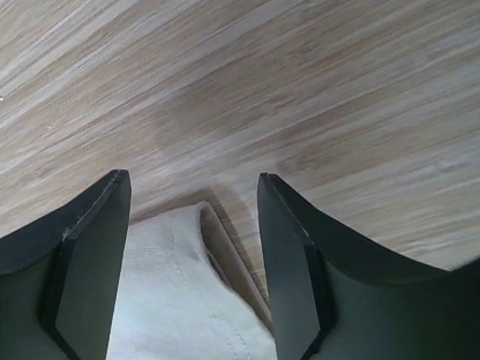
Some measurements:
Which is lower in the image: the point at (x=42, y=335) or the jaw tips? The point at (x=42, y=335).
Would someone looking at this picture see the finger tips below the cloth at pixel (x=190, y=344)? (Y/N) N.
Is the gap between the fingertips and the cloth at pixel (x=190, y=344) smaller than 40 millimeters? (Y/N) N.
